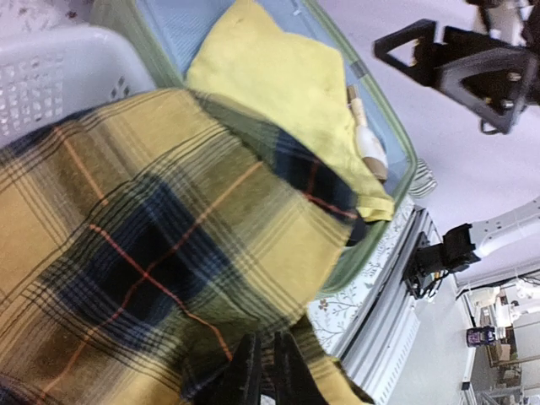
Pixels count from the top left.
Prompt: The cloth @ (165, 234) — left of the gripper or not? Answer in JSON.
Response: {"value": true}

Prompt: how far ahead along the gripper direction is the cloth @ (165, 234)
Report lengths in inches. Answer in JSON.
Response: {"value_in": 1.6}

